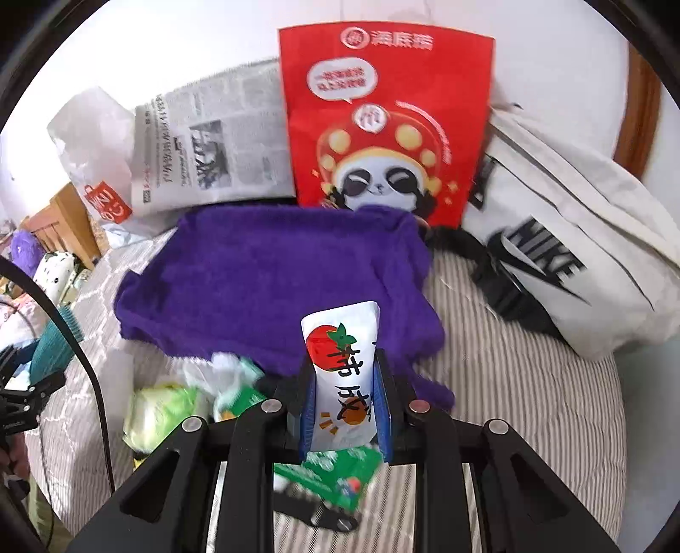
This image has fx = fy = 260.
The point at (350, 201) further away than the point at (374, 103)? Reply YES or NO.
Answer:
YES.
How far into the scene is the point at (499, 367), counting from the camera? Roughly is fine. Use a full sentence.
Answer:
The point at (499, 367) lies at roughly 9 inches from the camera.
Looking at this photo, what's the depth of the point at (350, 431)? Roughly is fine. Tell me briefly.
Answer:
The depth of the point at (350, 431) is 4 inches.
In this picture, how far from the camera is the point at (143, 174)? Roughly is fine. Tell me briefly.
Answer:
The depth of the point at (143, 174) is 11 inches.
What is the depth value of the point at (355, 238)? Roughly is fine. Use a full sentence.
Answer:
The point at (355, 238) appears at a camera distance of 13 inches.
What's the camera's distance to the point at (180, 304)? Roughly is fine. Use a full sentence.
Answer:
The photo places the point at (180, 304) at a depth of 11 inches.
